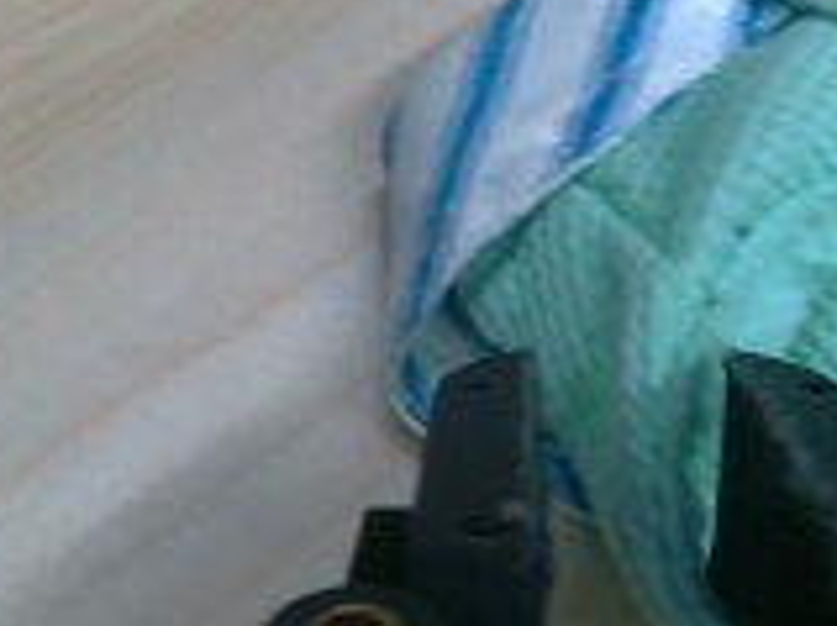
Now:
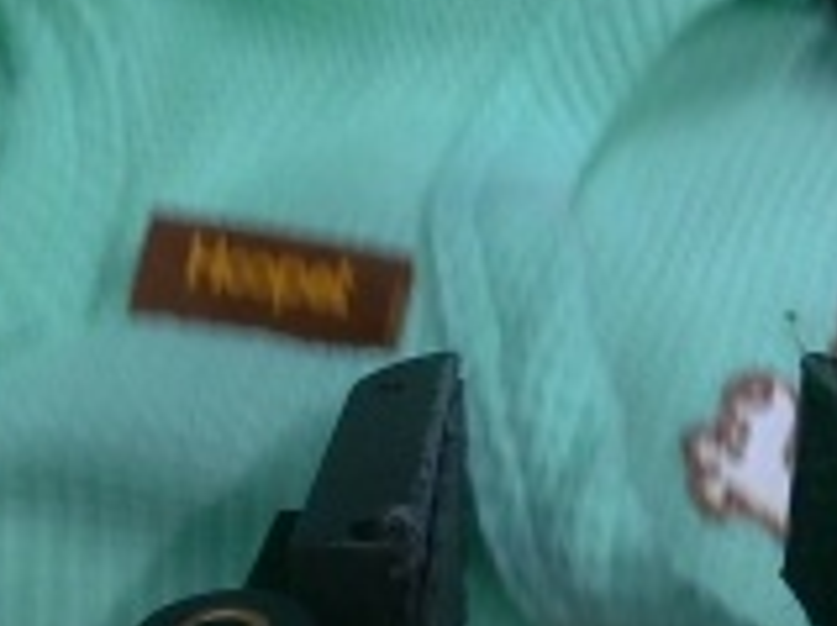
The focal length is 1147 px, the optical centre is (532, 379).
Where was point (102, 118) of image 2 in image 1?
out of view
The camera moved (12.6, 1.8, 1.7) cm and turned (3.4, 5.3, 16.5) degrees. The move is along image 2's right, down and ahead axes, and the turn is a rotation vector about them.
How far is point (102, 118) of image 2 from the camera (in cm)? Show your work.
Match in image 1: out of view, so can't triangulate
Estimated depth ≈ 12.3 cm
